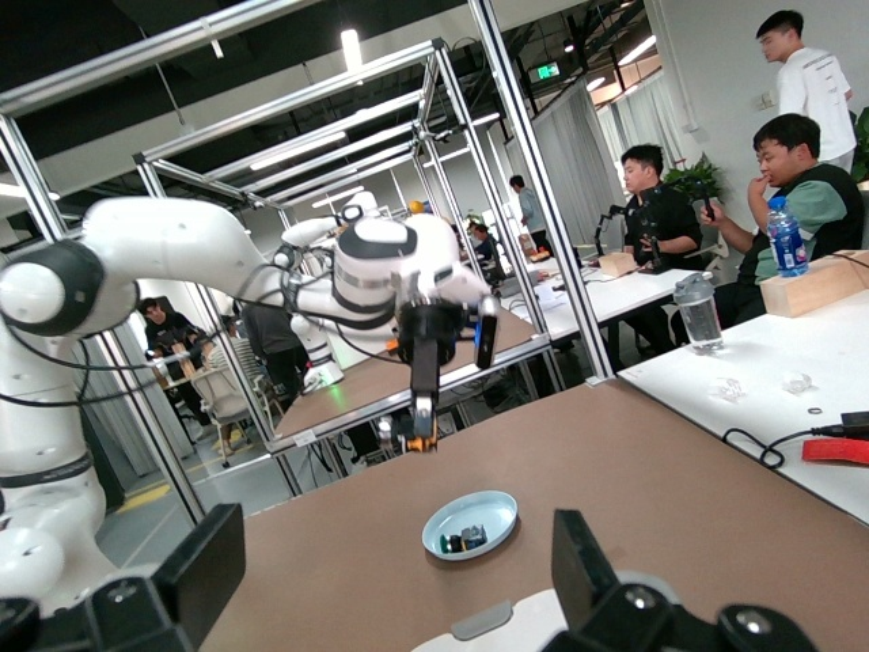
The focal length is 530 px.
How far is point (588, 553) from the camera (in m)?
0.122
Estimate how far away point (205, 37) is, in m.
1.287
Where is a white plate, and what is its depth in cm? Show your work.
Position in the image: (493, 510)
Opposite edges: (426, 548), (516, 503)
Span in pixels = sqrt((516 - 426)^2 + (548 - 503)^2) = 101 px
Physical span ≈ 18.2 cm
Distance from the camera = focal length * physical span / span in pixels = 530 * 18.2 / 101 = 95.5 cm
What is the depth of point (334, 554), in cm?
104.8
